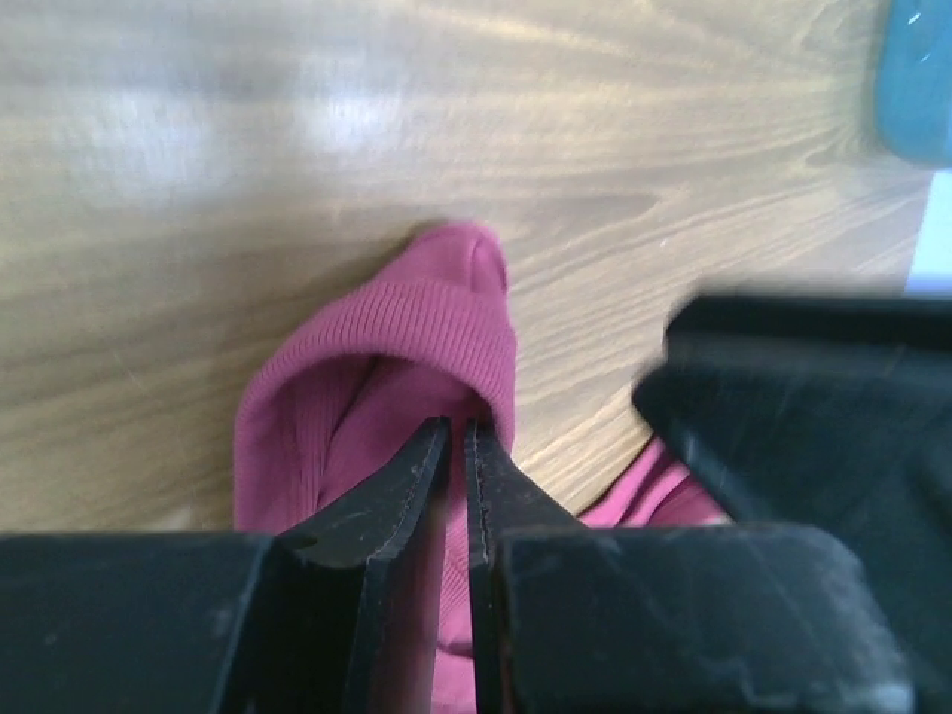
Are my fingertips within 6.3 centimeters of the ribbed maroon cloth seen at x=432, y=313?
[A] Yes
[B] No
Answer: [A]
